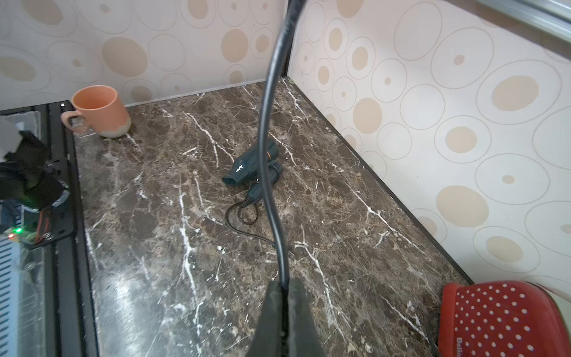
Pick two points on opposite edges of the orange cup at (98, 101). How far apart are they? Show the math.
True span ≈ 10.8 cm
Opposite edges: (94, 130), (101, 85)
Span in pixels = √((101 − 94)² + (130 − 85)²) = 46 px
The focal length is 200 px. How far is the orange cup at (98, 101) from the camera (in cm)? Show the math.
Depth = focal length × true span / span in pixels = 200 × 10.8 / 46 = 47.0 cm
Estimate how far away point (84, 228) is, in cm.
40.8
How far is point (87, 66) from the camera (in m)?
0.544
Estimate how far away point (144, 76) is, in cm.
63.2
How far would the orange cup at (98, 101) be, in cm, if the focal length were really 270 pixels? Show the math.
Depth = focal length × true span / span in pixels = 270 × 10.8 / 46 = 63.4 cm
